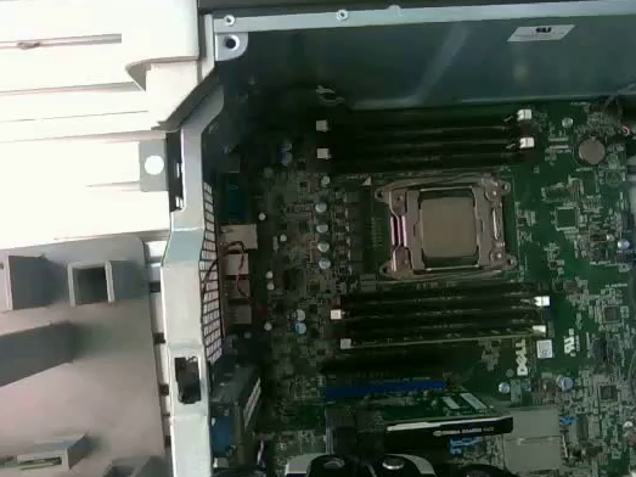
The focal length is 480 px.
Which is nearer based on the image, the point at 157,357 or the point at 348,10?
the point at 348,10

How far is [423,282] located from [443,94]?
0.14 metres

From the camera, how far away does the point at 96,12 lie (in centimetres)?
38.3

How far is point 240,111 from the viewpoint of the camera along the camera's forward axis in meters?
0.28

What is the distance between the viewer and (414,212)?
0.35 metres

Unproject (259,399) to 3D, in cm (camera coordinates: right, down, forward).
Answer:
(-4.0, 11.2, 33.2)

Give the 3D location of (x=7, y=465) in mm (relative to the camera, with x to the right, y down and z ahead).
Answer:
(-226, 166, 347)

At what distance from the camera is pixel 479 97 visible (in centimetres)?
35.4

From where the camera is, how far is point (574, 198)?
1.184 ft

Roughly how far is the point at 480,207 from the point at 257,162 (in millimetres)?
169

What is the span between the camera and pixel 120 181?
0.38 metres

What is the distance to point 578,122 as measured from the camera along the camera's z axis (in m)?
0.36

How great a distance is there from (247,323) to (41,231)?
18.0 centimetres

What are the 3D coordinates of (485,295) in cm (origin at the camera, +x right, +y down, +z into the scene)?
(12.4, 4.2, 35.4)

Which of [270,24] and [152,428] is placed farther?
[152,428]

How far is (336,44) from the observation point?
0.24m

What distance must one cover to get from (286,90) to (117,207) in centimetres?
16.5

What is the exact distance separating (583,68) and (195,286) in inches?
10.89

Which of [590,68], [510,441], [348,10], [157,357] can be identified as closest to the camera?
[348,10]

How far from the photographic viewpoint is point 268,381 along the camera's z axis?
35.2 centimetres

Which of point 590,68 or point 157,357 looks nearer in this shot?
point 590,68

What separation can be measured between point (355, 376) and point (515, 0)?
25.7 centimetres

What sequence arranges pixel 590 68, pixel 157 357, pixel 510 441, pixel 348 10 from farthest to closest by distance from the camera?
1. pixel 157 357
2. pixel 510 441
3. pixel 590 68
4. pixel 348 10
